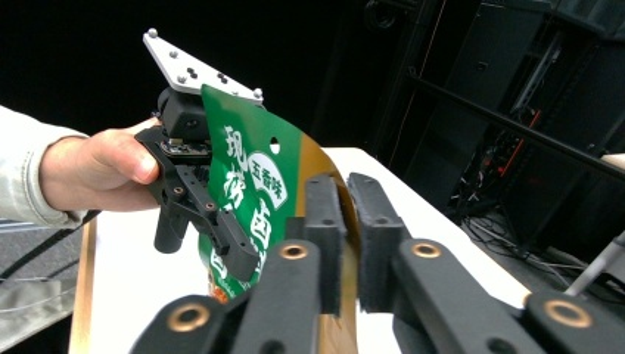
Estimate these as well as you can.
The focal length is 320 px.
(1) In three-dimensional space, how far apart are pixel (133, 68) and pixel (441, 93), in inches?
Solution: I get 46.1 inches.
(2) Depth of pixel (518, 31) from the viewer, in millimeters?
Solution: Depth: 1335 millimeters.
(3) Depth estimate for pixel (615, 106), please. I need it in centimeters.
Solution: 131.6 centimeters or so.
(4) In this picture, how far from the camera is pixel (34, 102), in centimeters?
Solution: It's 96.8 centimeters away.
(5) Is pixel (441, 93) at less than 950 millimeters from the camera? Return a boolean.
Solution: false
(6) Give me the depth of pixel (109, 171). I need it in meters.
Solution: That's 0.233 meters.
